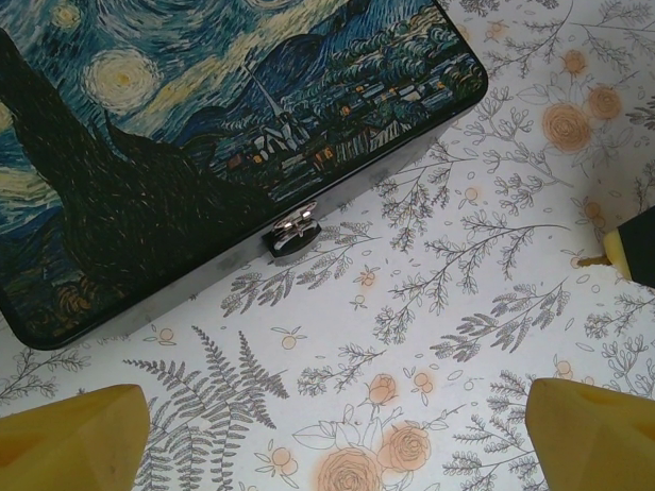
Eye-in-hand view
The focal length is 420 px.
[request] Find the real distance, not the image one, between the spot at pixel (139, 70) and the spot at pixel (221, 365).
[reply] 165 mm
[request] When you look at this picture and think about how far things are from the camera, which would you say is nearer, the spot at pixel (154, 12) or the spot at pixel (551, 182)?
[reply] the spot at pixel (154, 12)
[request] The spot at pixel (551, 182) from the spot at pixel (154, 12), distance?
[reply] 273 mm
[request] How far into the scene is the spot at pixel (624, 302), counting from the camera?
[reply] 290 mm
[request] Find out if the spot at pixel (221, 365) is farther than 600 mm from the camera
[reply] no
